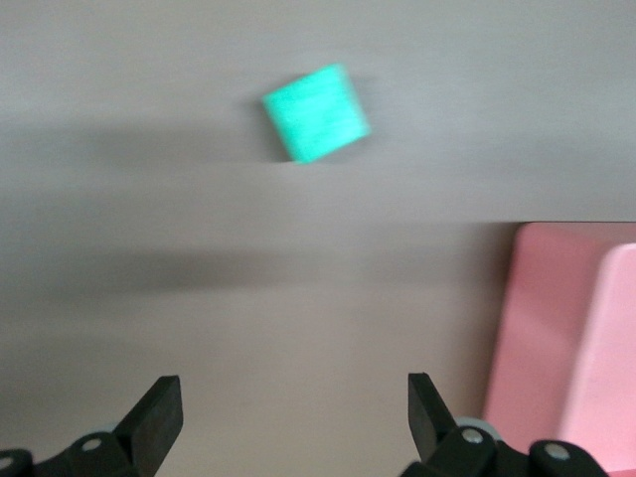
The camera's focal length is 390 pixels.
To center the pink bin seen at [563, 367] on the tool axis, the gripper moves 19.4 cm to the right and 4.9 cm down.
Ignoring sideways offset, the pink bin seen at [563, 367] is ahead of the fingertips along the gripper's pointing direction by 11.4 cm.
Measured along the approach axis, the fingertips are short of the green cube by 8.7 cm.
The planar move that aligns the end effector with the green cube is 0.9 cm to the right and 12.7 cm up.
